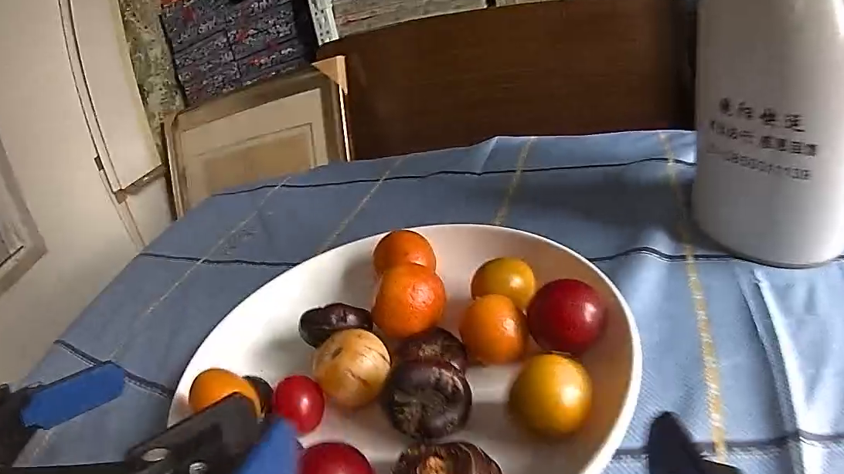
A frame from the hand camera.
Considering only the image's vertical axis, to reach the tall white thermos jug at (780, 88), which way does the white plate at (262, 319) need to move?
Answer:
up
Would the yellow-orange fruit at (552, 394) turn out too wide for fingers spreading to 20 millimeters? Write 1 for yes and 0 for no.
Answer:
1
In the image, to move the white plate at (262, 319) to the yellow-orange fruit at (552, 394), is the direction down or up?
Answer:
down
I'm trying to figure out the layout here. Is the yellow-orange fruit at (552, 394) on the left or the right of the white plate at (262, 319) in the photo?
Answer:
right
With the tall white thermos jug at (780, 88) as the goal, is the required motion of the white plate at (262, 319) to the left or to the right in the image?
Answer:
right
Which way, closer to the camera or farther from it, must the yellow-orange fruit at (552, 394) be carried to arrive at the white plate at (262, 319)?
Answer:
farther
